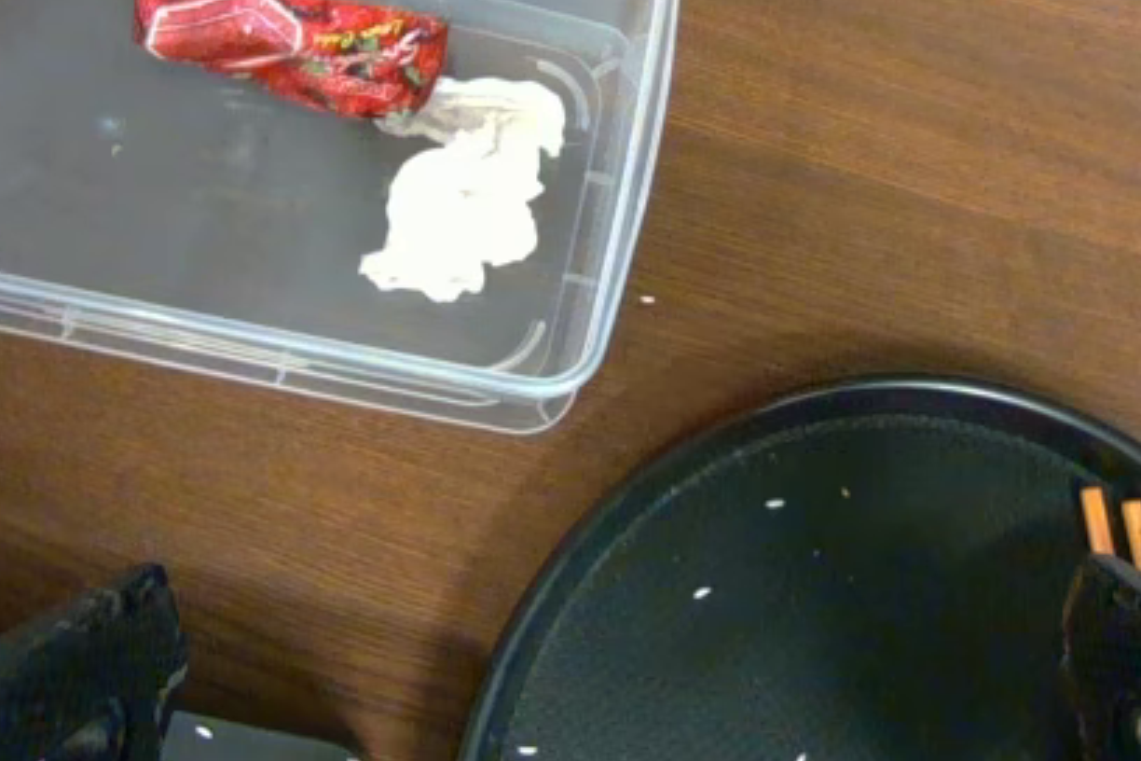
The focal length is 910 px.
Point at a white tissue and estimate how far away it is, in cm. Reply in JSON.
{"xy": [493, 118], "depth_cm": 37.2}
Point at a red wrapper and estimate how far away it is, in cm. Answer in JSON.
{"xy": [342, 57], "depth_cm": 38.0}
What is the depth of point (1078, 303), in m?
0.420
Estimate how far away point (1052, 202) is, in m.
0.435
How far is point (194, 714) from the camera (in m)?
0.322
